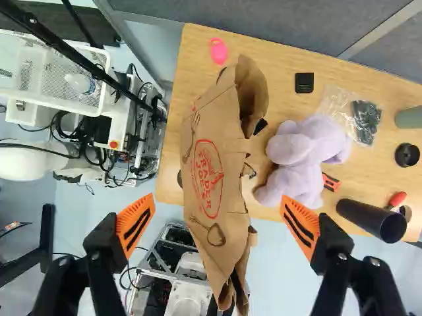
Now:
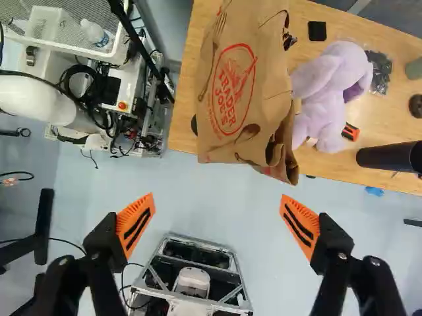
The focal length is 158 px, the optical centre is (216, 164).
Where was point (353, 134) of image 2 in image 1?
[334, 186]
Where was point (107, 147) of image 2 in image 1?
[102, 179]
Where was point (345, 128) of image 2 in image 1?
[326, 182]
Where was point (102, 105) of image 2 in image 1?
[94, 143]
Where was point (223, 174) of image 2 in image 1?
hidden
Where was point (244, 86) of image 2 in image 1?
[216, 184]
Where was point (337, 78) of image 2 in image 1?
[313, 155]
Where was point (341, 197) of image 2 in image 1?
hidden
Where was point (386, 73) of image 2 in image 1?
[373, 124]
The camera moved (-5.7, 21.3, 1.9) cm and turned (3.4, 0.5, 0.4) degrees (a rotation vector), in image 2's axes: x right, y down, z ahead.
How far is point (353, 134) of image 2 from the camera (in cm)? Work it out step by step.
Same point in image 1: (334, 186)
Lens distortion: small
With the camera's turn undone = (334, 186) rotated by (-3.4, -0.5, -0.4) degrees = (333, 195)
Parallax in y = 195 - 134 = 61 px
Pixels from centre = 195 - 164 = 31 px
Depth = (focal length * move down - pixels from centre * move ahead) / parallax = (158 * 21.3 - 31 * 1.9) / 61 = (3365.4 - 58.9) / 61 = 3306.5 / 61 = 54.2 cm
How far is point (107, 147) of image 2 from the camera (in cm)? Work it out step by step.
Same point in image 1: (102, 179)
Lens distortion: small
With the camera's turn undone = (102, 179) rotated by (-3.4, -0.5, -0.4) degrees = (99, 189)
Parallax in y = 189 - 147 = 42 px
Pixels from centre = 189 - 164 = 25 px
Depth = (focal length * move down - pixels from centre * move ahead) / parallax = (158 * 21.3 - 25 * 1.9) / 42 = (3365.4 - 47.5) / 42 = 3317.9 / 42 = 79.0 cm
